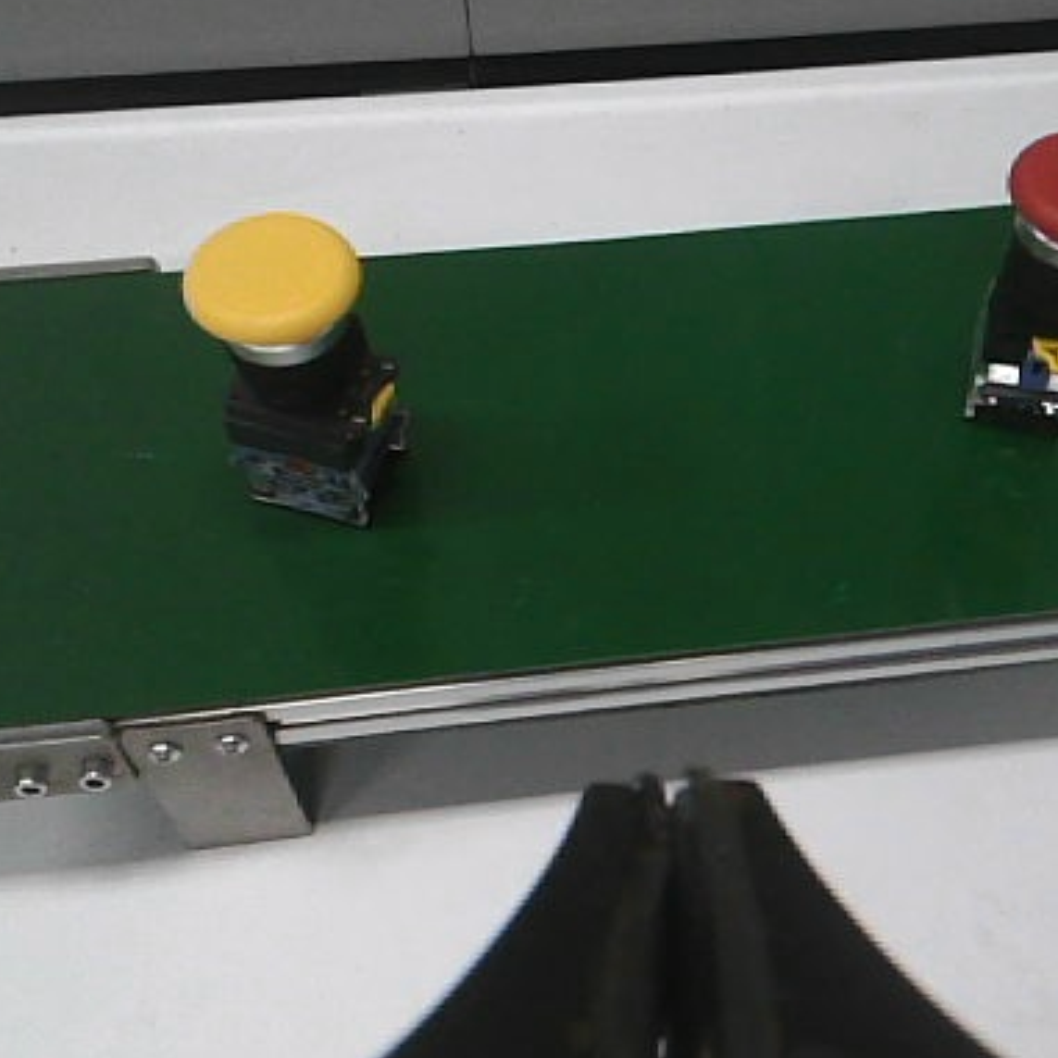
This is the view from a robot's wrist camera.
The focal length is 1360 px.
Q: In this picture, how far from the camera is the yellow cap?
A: approximately 29.7 cm
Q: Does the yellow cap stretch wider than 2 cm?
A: yes
